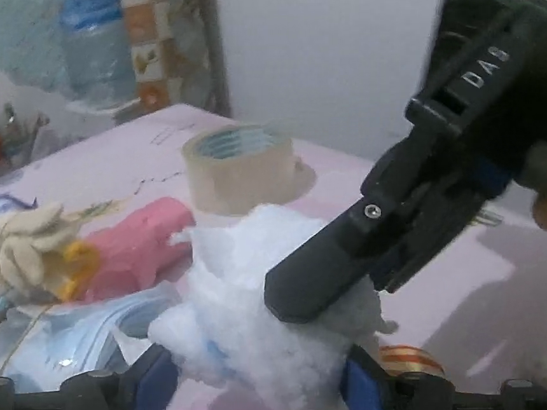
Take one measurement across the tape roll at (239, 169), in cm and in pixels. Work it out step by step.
Real size ≈ 9.7 cm
Opposite edges: (189, 184), (296, 153)
Size in the image = √((296 − 189)² + (184 − 153)²) = 111 px
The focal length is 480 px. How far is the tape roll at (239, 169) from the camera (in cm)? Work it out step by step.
Distance from the camera = focal length × real size ÷ size in the image = 480 × 9.7 ÷ 111 = 41.9 cm
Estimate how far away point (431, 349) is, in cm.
25.7
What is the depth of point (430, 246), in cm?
18.1
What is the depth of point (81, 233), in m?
0.410
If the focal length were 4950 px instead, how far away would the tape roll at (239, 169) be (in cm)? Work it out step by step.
Distance from the camera = focal length × real size ÷ size in the image = 4950 × 9.7 ÷ 111 = 432.6 cm
